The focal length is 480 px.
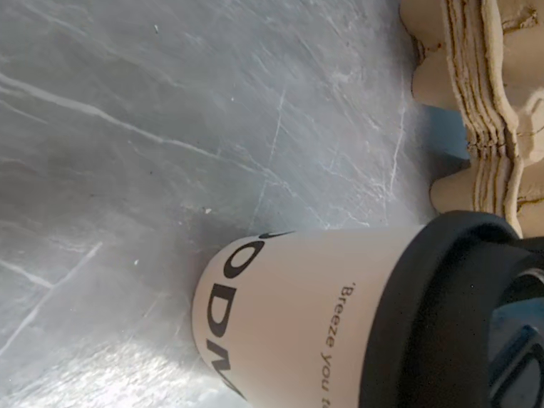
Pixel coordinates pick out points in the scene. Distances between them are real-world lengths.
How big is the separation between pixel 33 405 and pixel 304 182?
0.466 feet

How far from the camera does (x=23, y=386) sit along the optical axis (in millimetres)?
163

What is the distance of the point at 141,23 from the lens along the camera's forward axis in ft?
0.611

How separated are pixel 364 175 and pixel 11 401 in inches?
7.47

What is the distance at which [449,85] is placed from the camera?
0.874 feet

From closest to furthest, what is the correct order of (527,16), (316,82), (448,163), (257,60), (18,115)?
(18,115)
(257,60)
(316,82)
(527,16)
(448,163)

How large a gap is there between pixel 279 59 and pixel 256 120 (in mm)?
31

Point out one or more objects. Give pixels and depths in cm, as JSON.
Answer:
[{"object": "cup", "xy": [304, 327], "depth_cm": 13.7}]

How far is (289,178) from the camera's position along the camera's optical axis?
23.4 centimetres

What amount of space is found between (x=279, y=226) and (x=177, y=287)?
2.25 inches

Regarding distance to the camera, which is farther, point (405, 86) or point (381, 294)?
point (405, 86)

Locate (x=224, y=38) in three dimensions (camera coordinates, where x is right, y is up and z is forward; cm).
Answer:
(-1.9, 6.6, 20.9)

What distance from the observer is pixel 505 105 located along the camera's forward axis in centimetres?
23.9

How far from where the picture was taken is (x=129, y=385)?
0.609 feet

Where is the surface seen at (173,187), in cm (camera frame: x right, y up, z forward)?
(-3.8, 0.6, 19.5)

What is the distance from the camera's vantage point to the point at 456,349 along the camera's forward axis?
0.348 ft

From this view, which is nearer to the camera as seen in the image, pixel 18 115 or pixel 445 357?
pixel 445 357

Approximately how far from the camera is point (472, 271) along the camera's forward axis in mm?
115
